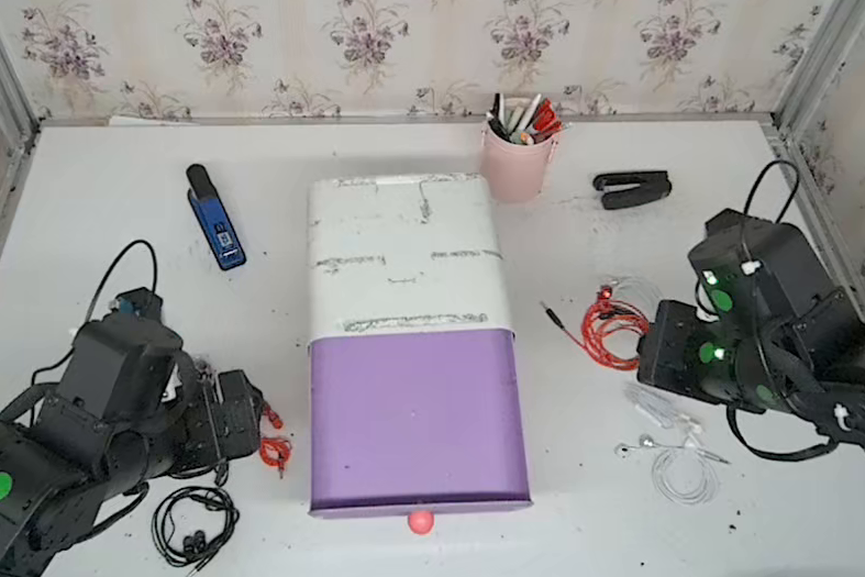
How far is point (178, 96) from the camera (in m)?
1.235
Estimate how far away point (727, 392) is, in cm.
56.1
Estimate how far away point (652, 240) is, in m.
1.096
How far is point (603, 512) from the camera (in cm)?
85.9
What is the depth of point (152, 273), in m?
0.611
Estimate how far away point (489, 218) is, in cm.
84.2
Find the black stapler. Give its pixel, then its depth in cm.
(645, 185), 113.0 cm
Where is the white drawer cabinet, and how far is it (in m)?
(381, 252), 0.797 m
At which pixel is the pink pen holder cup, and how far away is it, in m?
(521, 137), 1.043 m
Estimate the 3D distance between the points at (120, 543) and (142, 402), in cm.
40.1
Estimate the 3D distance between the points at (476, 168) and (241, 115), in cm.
37.8
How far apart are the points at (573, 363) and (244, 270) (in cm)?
50.2
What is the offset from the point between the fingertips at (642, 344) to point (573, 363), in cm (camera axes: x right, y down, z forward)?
-5.8, 1.8, 1.0
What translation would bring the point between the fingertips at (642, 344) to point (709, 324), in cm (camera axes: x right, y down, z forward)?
1.4, -3.4, -10.8
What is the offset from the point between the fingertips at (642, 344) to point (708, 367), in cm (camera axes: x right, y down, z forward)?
0.5, -0.7, -13.0
